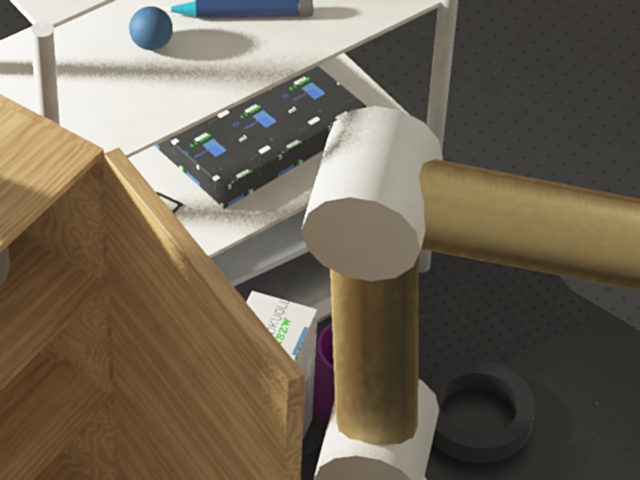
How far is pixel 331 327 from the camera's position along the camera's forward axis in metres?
2.22

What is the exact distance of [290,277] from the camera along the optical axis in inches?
90.16

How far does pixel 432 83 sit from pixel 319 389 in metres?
0.32

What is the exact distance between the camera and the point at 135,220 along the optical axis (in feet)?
5.53

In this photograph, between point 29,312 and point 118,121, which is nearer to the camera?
point 29,312

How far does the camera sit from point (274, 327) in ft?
6.93

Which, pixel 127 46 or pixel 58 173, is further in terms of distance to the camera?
pixel 127 46

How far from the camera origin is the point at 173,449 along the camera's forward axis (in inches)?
71.82

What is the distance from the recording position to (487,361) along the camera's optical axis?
2.28 m

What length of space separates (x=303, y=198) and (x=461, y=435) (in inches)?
10.85

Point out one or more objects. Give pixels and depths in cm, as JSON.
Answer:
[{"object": "box", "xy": [261, 136], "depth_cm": 220.6}]

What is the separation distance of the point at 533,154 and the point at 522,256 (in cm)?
186.2

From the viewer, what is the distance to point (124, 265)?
5.736 ft

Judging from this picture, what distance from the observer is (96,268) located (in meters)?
1.79

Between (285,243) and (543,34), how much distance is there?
156.5 cm

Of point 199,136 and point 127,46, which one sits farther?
point 199,136

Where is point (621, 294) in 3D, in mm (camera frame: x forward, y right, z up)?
(3481, 457, -83)

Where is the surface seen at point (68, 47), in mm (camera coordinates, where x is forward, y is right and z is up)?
(2056, -225, 172)
